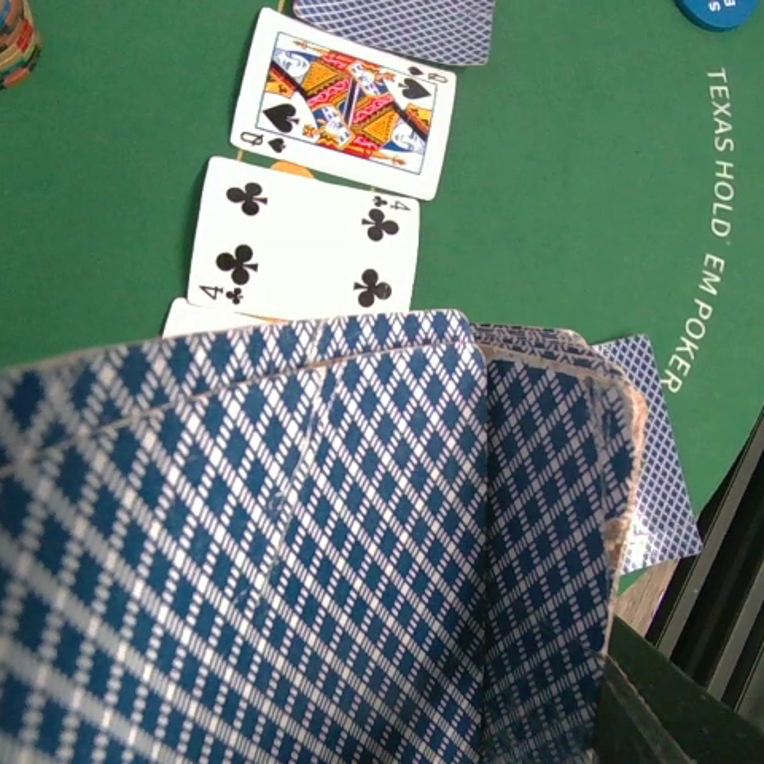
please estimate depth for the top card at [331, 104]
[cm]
25.2 cm
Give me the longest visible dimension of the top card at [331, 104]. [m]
0.085 m
